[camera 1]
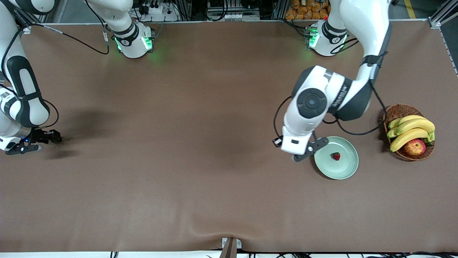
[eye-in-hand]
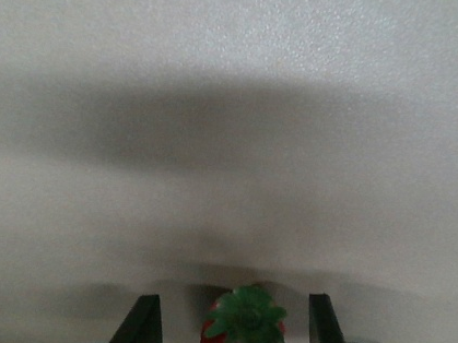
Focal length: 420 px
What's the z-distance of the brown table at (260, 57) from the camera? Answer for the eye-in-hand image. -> About 0.150 m
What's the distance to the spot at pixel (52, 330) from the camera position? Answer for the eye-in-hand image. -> About 0.181 m
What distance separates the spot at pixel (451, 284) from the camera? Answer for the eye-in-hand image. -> About 0.164 m
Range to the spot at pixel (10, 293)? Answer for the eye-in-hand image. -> About 0.178 m
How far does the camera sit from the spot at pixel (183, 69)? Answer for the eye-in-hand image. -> About 0.153 m
